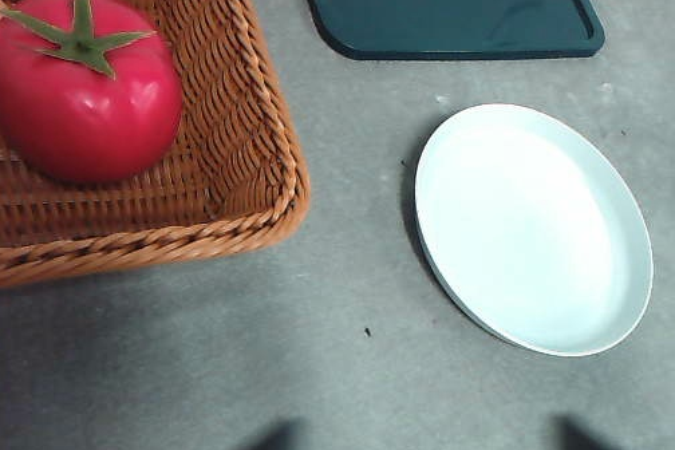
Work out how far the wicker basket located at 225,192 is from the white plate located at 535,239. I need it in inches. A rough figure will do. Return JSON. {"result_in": 8}
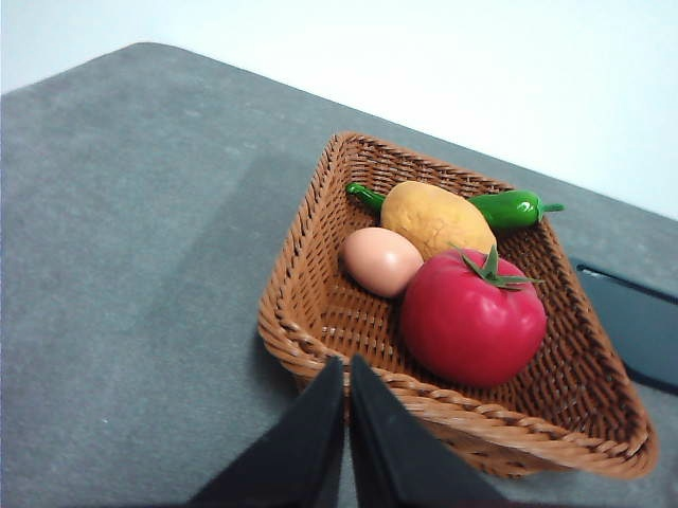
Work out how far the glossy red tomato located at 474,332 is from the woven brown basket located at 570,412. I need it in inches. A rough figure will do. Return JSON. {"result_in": 3}
